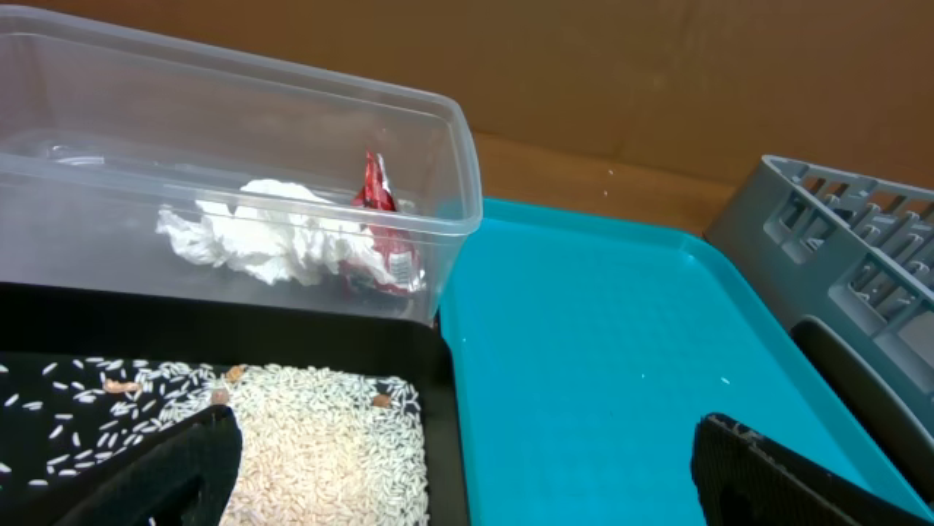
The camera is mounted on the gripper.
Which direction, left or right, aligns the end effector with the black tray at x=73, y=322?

Left

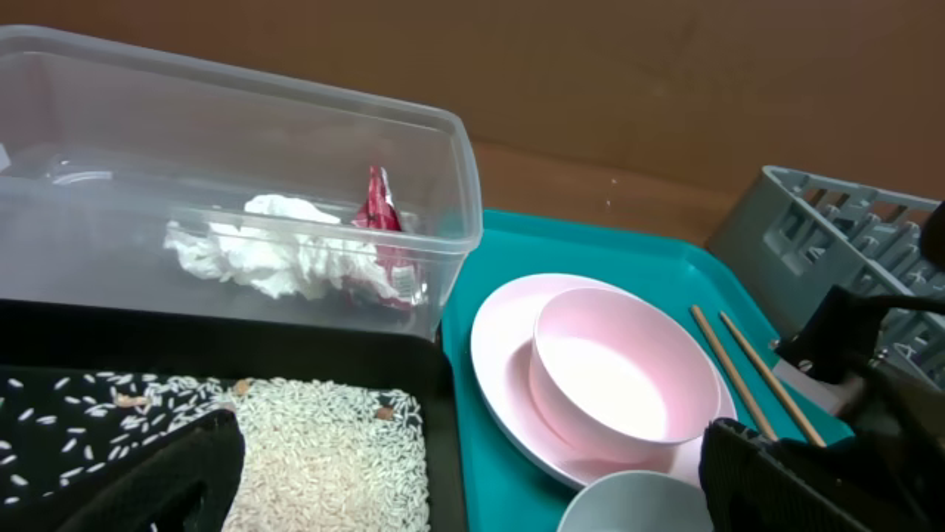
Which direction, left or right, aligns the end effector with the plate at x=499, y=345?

Right

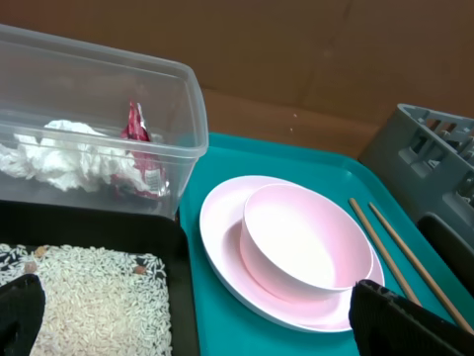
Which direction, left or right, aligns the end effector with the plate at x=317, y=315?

Right

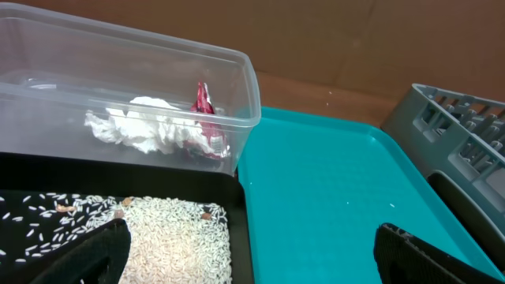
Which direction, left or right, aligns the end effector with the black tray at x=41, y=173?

Left

